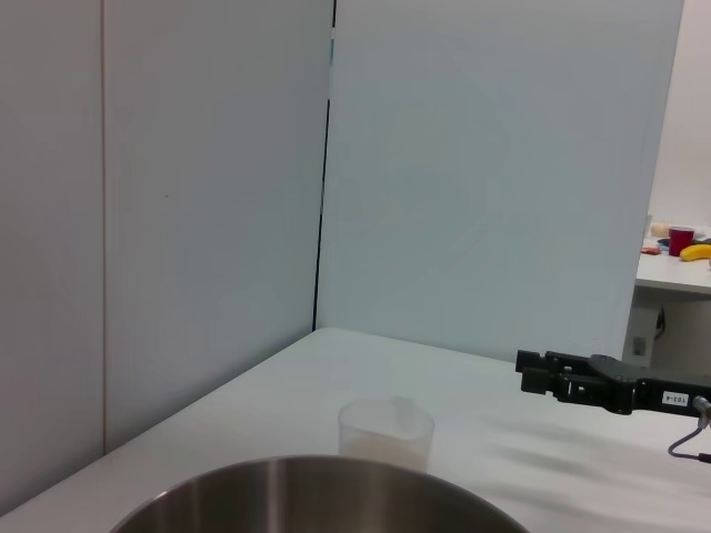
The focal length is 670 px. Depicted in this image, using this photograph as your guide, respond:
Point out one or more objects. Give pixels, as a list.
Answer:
- cup (386, 430)

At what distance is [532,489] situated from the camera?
566 mm

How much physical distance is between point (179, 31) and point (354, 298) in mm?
446

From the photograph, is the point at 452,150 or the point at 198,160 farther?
the point at 452,150

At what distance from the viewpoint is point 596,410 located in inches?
28.86

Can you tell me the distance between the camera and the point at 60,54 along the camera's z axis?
47.6 centimetres

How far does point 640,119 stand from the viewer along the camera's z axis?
764mm

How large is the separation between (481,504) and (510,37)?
0.59m

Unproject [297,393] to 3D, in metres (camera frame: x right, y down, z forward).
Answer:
(-0.054, 0.133, 0.722)

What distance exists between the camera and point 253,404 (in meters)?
0.69

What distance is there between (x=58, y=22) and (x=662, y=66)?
611mm

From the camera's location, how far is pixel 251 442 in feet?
2.00

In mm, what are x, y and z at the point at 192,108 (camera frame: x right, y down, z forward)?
(-142, -147, 622)

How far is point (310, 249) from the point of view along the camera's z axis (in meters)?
0.90

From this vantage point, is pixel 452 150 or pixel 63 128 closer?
pixel 63 128

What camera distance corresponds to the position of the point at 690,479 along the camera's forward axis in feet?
1.97
